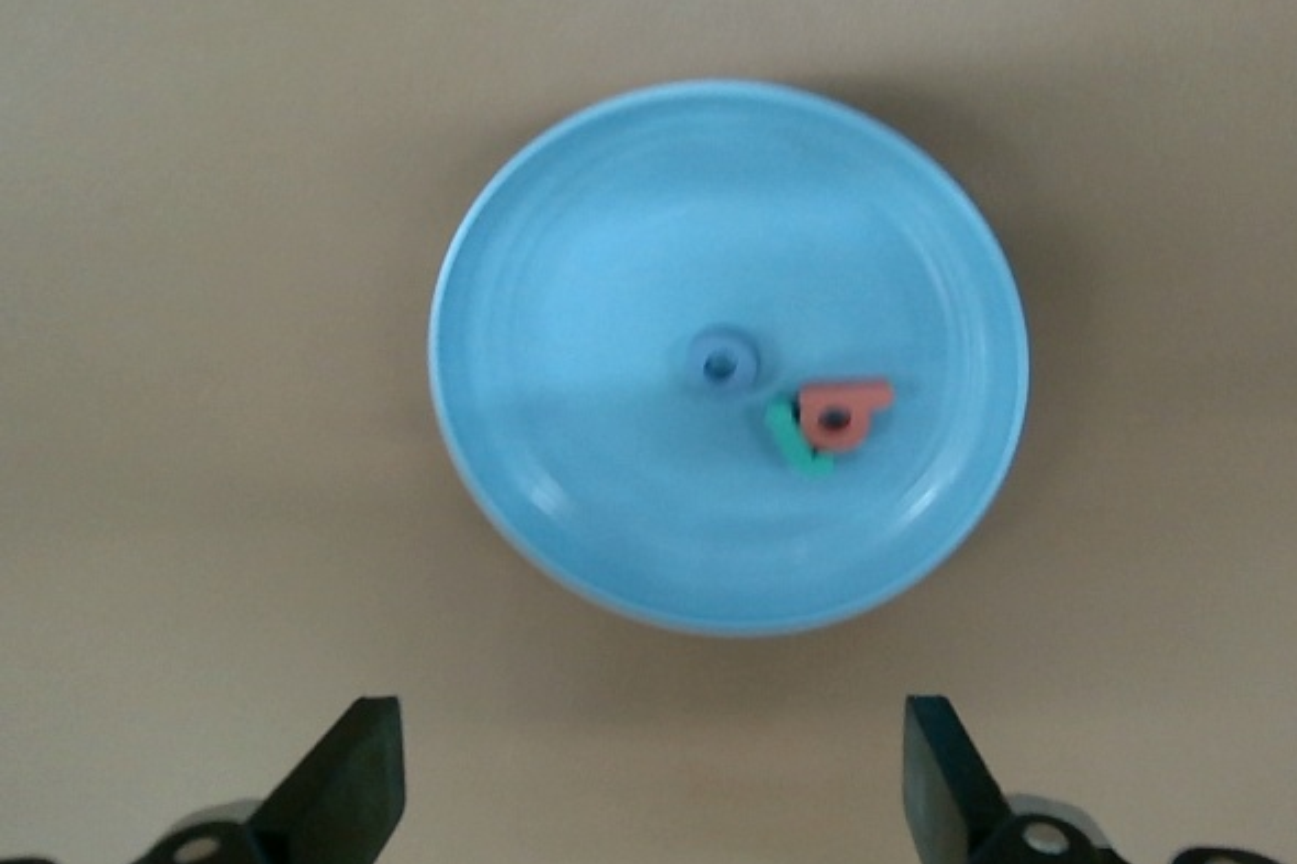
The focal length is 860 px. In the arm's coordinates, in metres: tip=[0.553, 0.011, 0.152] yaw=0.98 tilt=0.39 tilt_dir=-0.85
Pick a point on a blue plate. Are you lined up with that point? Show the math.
Blue plate: at (755, 218)
Going straight down, the gripper lands at: (723, 382)
Gap right in the image ~ 0.010 m
Gap up in the image ~ 0.055 m
Image right, in the arm's axes = (cos(yaw), sin(yaw)) = (cos(0.98), sin(0.98)) = (0.557, 0.830)
Image up, in the arm's axes = (-sin(yaw), cos(yaw)) = (-0.830, 0.557)
Move = gap right * image right + gap up * image up = 0.010 * (0.557, 0.830) + 0.055 * (-0.830, 0.557) = (-0.040, 0.039) m
New position = tip + move = (0.553, 0.011) + (-0.040, 0.039) = (0.513, 0.050) m
Length of the move = sqrt((-0.040)**2 + 0.039**2) = 0.056 m
Lined up (within 0.02 m)? 0.056 >= 0.02, so no
